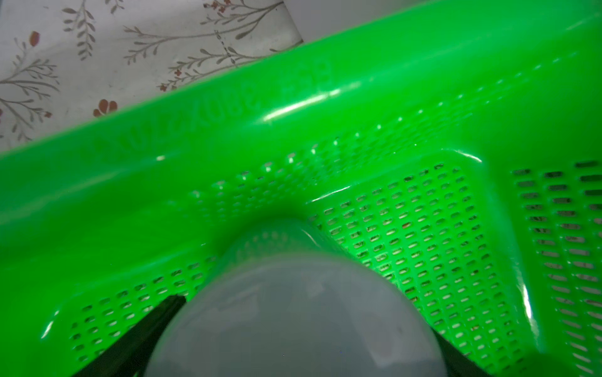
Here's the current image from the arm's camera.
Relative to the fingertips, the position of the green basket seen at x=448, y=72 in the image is higher.
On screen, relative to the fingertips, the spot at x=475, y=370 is lower.
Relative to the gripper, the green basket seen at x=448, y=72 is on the right.
